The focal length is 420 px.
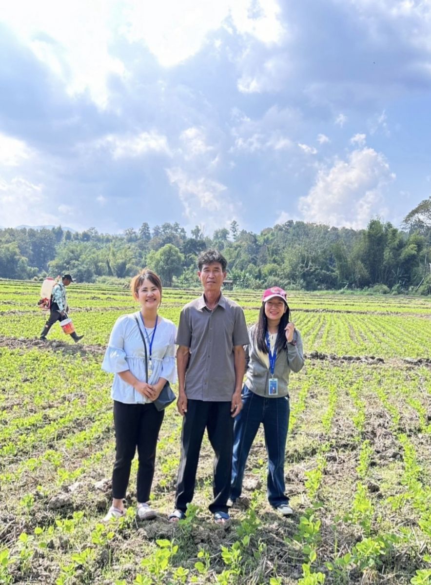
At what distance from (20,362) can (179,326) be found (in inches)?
287

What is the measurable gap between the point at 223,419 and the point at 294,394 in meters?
5.03

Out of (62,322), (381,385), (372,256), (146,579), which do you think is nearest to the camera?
(146,579)

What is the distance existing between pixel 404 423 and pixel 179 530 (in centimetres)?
440

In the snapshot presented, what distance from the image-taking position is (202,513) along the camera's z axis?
12.3ft

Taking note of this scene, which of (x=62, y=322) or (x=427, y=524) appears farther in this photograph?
(x=62, y=322)

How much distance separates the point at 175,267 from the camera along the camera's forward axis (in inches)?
2990

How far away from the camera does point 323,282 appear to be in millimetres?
69812

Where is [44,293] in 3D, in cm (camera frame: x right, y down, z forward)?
(-463, 3, 1134)

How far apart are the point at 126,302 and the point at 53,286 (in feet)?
68.2

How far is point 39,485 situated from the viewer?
4.03 m

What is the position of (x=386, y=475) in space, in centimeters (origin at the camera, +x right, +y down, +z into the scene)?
(189, 202, 464)

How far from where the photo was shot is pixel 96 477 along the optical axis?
4371 millimetres

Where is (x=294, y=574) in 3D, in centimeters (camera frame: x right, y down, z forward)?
(56, 201, 299)

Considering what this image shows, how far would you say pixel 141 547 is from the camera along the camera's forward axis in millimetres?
3207

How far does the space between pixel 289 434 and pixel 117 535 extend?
3.18m

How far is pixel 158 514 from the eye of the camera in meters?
3.62

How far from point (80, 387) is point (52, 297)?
14.3 ft

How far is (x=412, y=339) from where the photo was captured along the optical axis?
695 inches

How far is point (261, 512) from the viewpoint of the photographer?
12.4 ft

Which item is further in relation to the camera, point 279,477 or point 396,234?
point 396,234

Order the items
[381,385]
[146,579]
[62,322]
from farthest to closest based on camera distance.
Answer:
1. [62,322]
2. [381,385]
3. [146,579]

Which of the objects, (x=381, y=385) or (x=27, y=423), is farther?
(x=381, y=385)
